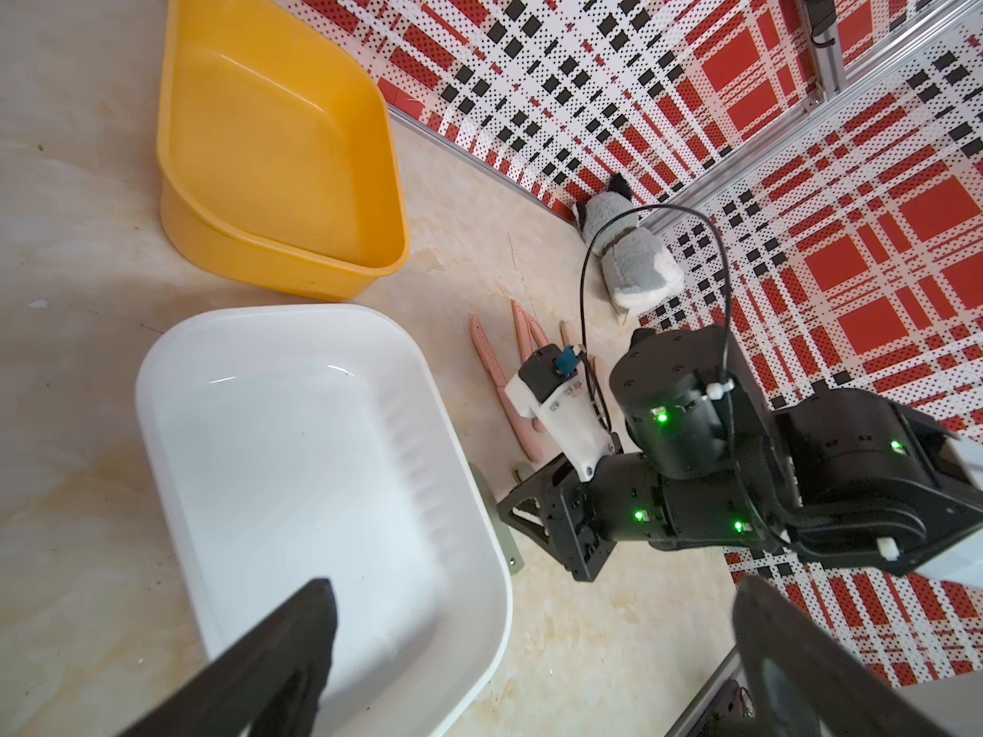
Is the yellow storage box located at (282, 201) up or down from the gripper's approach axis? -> up
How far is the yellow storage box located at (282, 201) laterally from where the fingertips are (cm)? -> left 21.4 cm
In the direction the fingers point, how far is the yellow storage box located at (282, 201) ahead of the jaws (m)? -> ~0.314 m
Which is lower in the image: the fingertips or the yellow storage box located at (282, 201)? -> the fingertips
